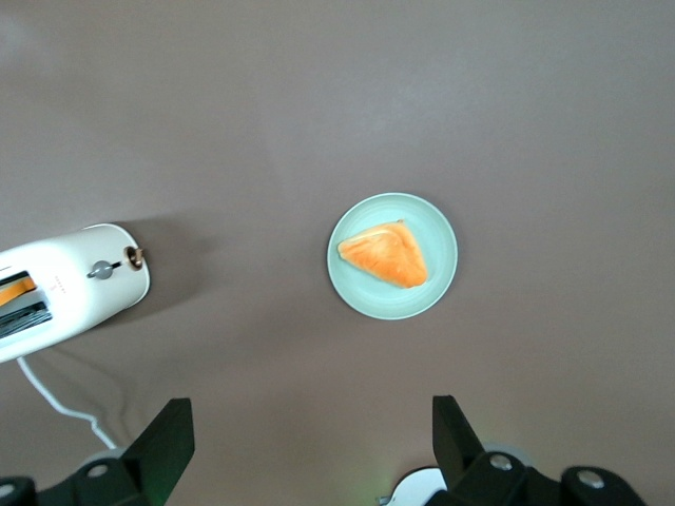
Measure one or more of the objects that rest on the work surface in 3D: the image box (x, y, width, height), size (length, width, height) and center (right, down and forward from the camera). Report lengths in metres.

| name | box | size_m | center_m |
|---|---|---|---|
| light green plate | [327, 193, 131, 126] | [0.196, 0.196, 0.016] | [0.087, 0.006, 0.637] |

